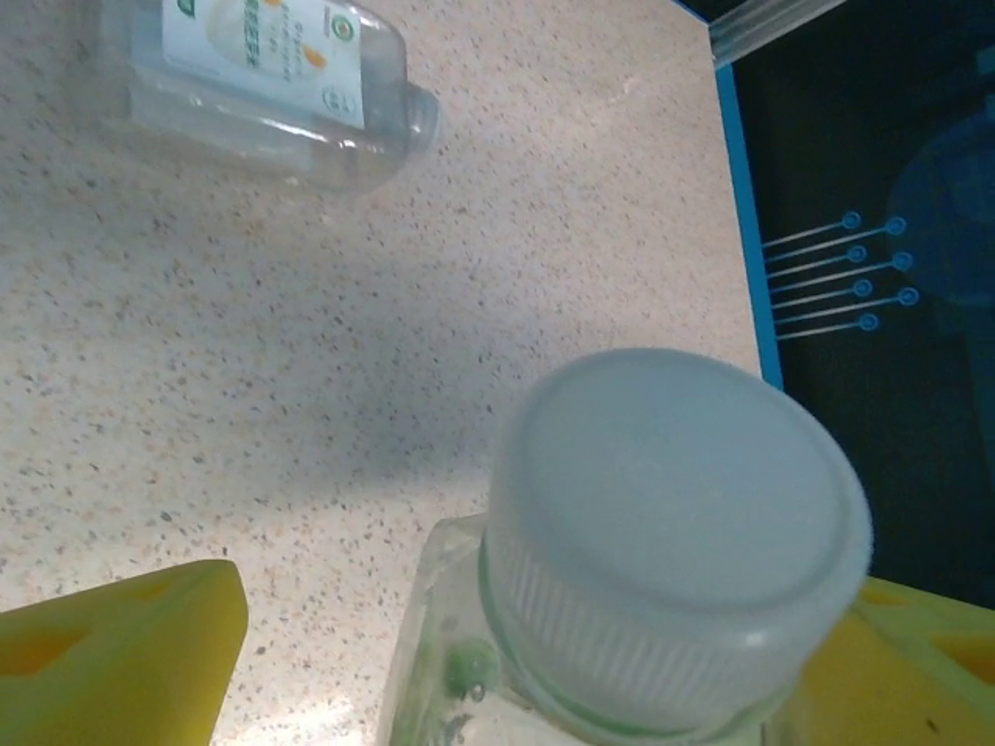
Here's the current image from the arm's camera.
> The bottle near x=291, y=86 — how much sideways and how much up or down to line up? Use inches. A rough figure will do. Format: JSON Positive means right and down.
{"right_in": -4, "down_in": -3}
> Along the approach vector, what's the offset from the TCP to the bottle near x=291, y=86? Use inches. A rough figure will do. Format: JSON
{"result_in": 9}
